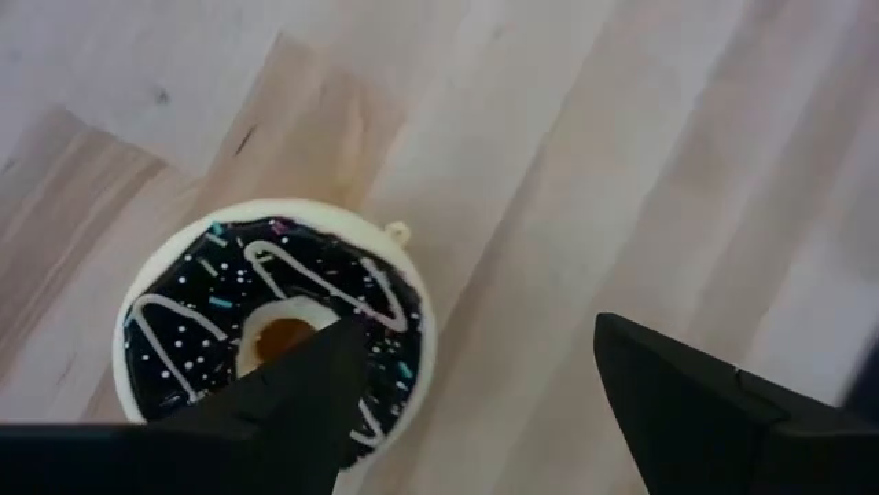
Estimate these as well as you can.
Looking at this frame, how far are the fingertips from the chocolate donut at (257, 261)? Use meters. Distance is 0.058 meters.
